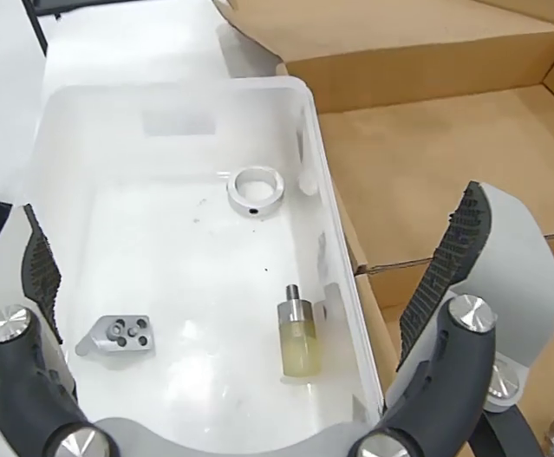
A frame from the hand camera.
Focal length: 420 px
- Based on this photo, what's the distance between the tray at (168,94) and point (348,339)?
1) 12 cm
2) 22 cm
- 2
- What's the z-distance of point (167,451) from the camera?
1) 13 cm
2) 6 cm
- 2
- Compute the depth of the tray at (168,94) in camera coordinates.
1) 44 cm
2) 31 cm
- 2
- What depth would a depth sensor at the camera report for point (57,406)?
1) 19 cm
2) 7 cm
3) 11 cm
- 2
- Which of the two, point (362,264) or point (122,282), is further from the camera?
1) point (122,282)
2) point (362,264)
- 1
